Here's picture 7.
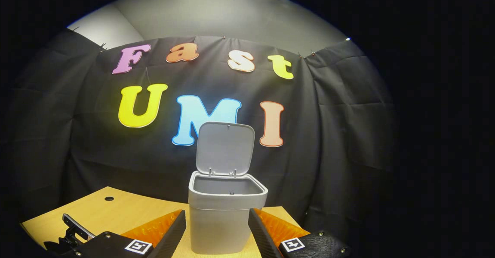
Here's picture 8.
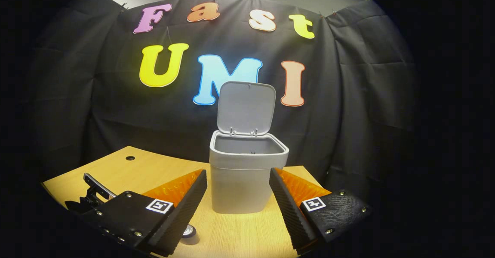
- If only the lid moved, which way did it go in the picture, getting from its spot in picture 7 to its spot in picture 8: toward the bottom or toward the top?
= toward the top
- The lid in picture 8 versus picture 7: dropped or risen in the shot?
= risen
